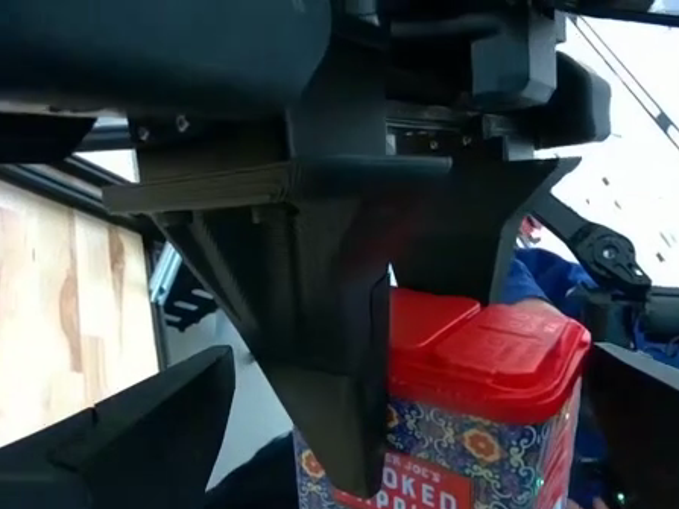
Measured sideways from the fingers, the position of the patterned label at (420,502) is 1 mm to the right.
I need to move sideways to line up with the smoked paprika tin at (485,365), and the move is 13 mm to the right.
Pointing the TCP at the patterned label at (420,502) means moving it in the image down.
